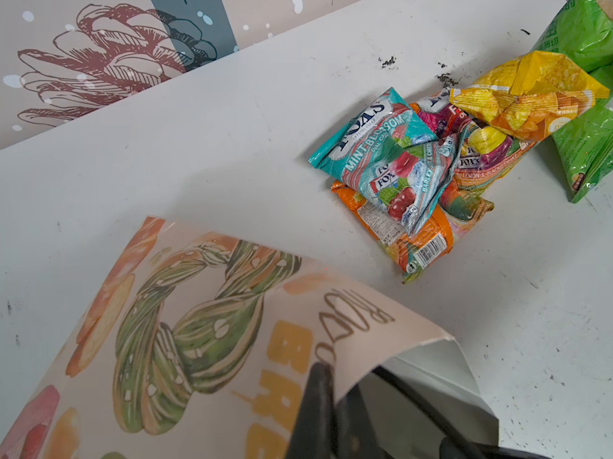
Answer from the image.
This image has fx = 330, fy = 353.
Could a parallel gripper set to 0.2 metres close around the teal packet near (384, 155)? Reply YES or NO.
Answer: YES.
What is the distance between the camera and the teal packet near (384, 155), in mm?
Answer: 352 millimetres.
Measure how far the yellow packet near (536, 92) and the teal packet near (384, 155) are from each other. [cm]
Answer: 16.6 centimetres.
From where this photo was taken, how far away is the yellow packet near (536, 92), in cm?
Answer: 33.8 centimetres.
